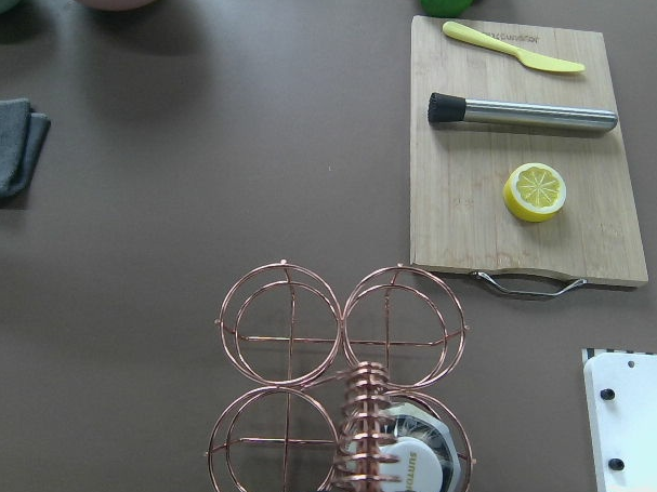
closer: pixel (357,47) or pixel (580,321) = Pixel (580,321).
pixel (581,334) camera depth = 49.3 centimeters.
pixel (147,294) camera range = 48.8 centimeters.
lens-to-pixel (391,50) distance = 61.8 centimeters.
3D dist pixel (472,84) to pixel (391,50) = 10.8 centimeters.
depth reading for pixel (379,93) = 59.2 centimeters.
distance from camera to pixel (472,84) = 59.4 centimeters.
